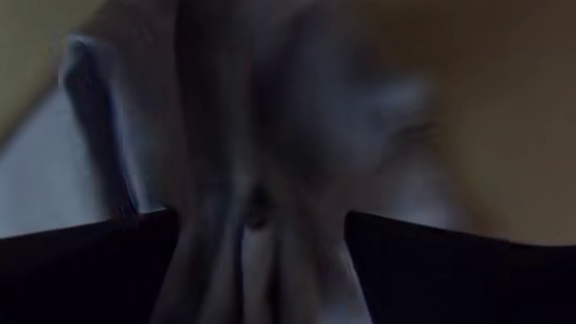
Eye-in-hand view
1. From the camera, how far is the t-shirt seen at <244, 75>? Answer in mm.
roughly 135 millimeters
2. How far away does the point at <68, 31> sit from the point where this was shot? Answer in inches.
roughly 6.9 inches
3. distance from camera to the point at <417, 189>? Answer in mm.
roughly 137 millimeters
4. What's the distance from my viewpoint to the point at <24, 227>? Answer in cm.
roughly 21.7 centimeters
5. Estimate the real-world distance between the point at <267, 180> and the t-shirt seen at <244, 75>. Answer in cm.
roughly 4.3 centimeters
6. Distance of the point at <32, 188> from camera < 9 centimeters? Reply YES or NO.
NO
